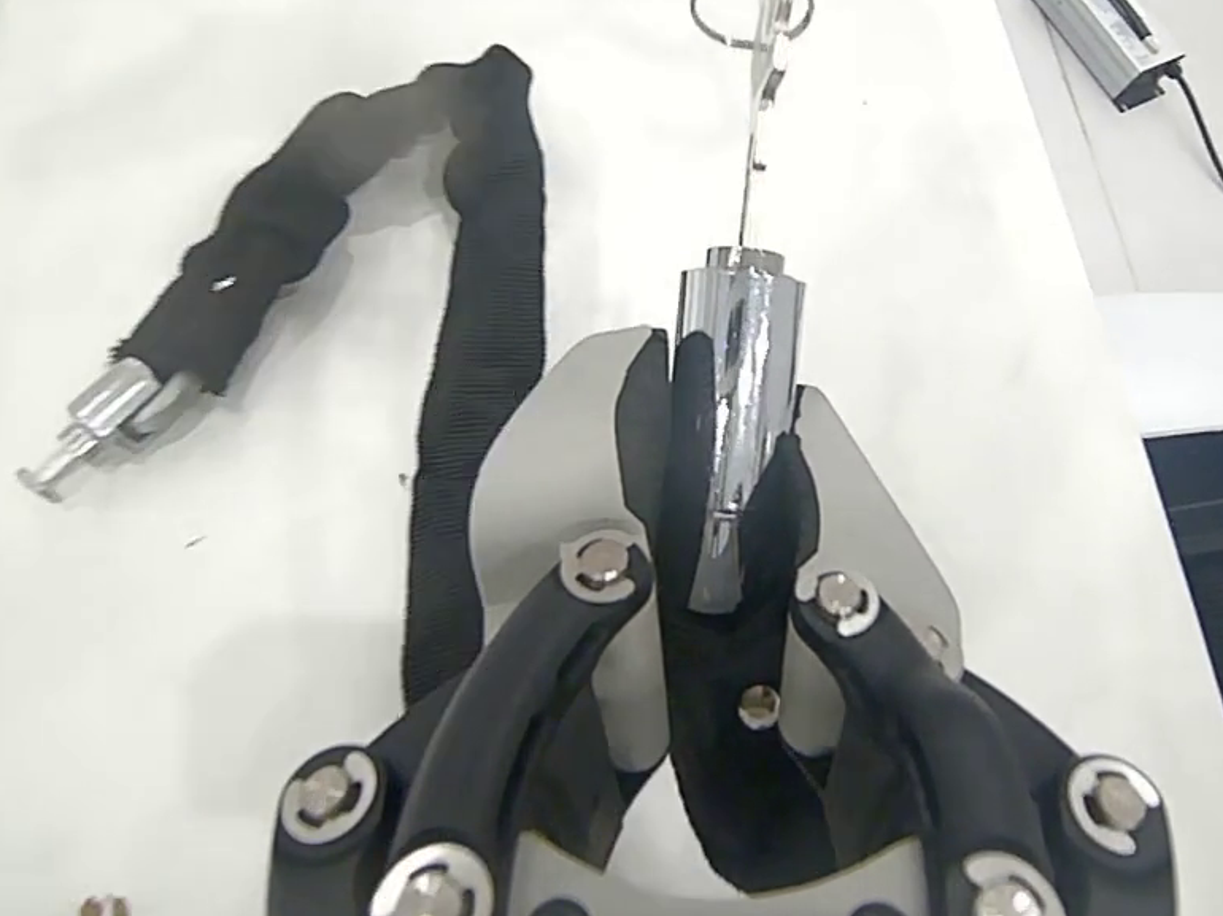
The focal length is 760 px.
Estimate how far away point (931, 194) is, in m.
0.268
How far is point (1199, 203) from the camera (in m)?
1.240
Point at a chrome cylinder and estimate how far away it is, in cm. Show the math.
Location: (742, 300)
Opposite edges: (720, 611), (744, 248)
Apparent size = √((744 - 720)² + (611 - 248)²) = 364 px
Actual size ≈ 5.1 cm
Distance = focal length · actual size / apparent size = 760 · 5.1 / 364 = 10.6 cm
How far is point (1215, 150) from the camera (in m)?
1.299
